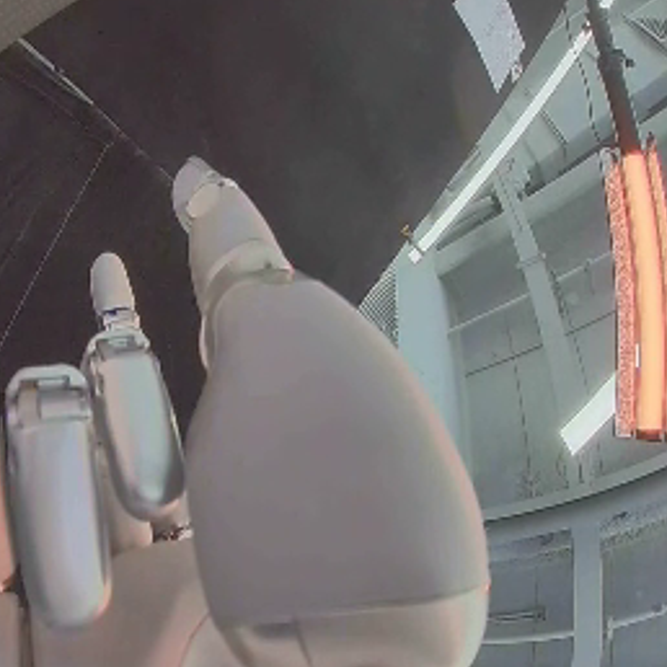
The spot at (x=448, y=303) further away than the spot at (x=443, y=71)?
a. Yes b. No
a
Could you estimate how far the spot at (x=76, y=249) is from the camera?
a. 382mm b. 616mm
b
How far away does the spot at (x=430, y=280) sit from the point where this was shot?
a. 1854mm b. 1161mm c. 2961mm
c
